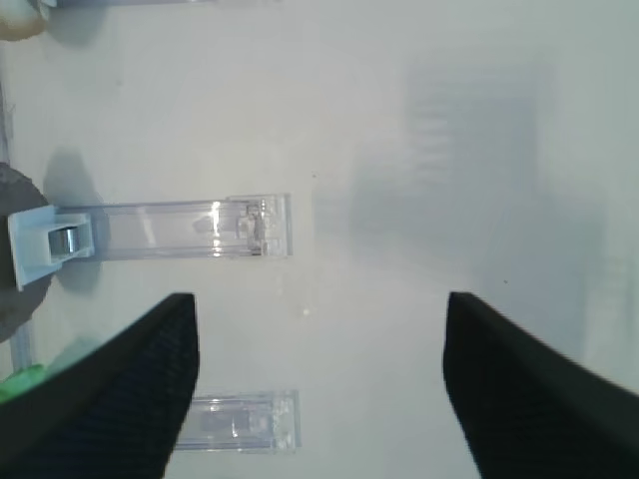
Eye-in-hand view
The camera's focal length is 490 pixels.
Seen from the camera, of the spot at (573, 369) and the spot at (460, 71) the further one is the spot at (460, 71).
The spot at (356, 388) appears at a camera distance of 31 cm.
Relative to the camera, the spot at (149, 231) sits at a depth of 30 cm.
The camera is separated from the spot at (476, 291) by 29 cm.
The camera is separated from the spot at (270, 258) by 30 cm.
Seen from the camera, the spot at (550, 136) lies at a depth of 28 cm.
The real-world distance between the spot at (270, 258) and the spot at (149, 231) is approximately 8 cm.
